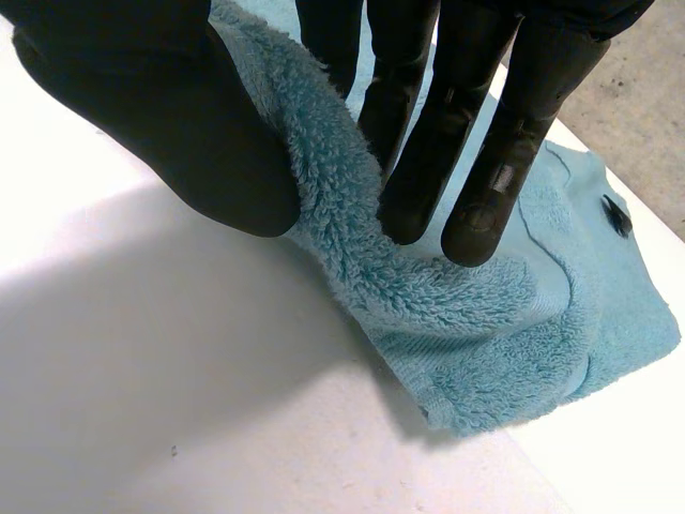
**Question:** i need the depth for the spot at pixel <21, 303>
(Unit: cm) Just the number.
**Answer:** 16.4

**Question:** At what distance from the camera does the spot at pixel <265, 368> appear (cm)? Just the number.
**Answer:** 18.9

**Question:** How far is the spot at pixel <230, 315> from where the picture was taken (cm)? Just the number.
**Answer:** 19.4

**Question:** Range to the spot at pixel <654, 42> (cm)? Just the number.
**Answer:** 50.5

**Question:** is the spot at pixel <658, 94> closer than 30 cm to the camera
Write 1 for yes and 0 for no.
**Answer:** 0

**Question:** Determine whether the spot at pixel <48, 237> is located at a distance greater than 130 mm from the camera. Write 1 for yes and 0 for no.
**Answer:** 1

